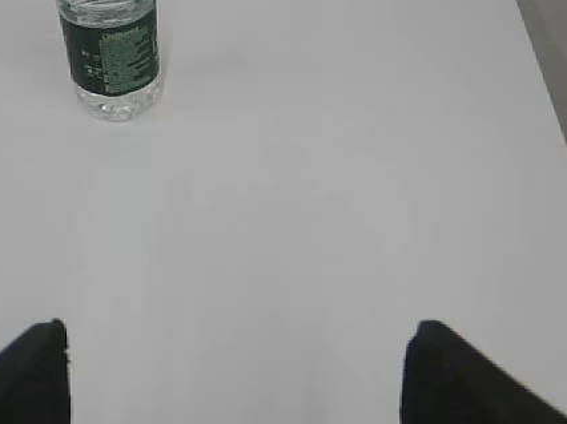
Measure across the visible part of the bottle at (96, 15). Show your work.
Physical size ≈ 5.9 cm
Endpoints: (60, 21), (156, 7)
Size in pixels = √((156 - 60)² + (21 - 7)²) = 97 px
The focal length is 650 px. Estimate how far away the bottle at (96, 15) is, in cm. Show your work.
Depth = focal length × physical size / size in pixels = 650 × 5.9 / 97 = 39.5 cm
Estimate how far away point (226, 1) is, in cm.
54.6
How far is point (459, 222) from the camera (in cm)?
41.9
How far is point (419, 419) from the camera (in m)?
0.108
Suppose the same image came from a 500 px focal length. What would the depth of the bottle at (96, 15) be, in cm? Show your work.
Depth = focal length × physical size / size in pixels = 500 × 5.9 / 97 = 30.4 cm
